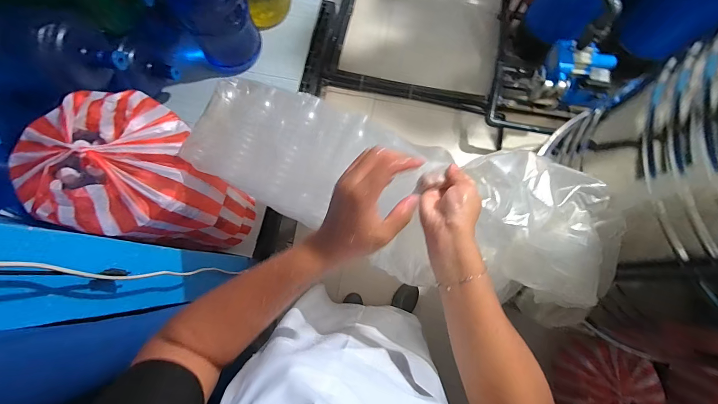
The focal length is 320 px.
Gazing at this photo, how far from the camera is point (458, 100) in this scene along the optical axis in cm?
152.5

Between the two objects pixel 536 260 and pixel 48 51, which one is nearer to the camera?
pixel 536 260

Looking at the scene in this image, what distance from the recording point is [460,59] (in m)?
1.622

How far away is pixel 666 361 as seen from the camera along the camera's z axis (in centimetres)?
119.6

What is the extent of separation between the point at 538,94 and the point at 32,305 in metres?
1.601

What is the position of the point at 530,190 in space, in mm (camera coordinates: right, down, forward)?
(256, -17, 480)

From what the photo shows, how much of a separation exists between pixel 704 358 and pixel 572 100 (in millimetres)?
992

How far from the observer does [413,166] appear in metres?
0.320

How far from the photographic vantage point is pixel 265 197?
0.649 meters

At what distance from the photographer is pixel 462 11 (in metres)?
1.624

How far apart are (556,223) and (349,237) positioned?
349mm

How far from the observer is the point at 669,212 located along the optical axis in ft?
1.881

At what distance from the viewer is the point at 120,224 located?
64.5 centimetres

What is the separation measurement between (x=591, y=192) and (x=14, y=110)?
1.872m

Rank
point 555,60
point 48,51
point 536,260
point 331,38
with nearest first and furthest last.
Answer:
1. point 536,260
2. point 48,51
3. point 555,60
4. point 331,38

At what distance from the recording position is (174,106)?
1.402 m

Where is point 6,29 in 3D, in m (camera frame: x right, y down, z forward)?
(-1.205, -0.589, 1.101)

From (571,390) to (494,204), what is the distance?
1108 millimetres

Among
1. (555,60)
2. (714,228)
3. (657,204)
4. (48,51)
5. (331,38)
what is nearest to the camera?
(714,228)

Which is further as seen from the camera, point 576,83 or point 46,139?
point 576,83

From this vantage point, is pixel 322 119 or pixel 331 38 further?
pixel 331 38

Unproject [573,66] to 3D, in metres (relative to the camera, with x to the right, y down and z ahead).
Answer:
(0.778, -0.492, 1.170)

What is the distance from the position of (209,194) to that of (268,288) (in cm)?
54.0
